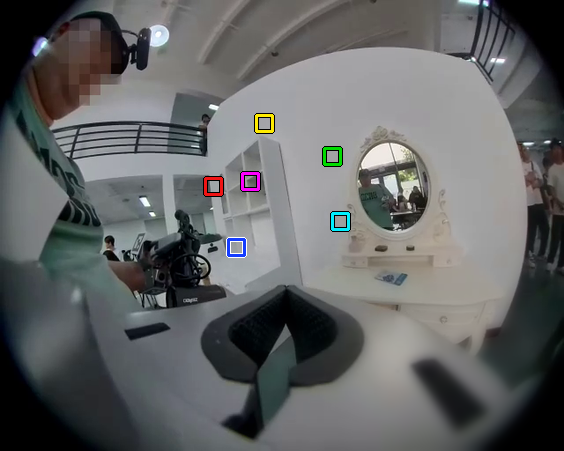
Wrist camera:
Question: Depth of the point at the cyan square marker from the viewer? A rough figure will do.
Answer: 3 ft

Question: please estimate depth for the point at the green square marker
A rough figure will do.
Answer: 3 ft

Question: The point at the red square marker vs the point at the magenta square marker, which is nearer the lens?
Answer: the point at the magenta square marker

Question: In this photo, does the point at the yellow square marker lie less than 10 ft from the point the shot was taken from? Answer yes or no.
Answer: yes

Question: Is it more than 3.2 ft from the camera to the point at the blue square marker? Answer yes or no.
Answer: yes

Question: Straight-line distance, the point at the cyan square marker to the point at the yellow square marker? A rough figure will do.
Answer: 4 ft

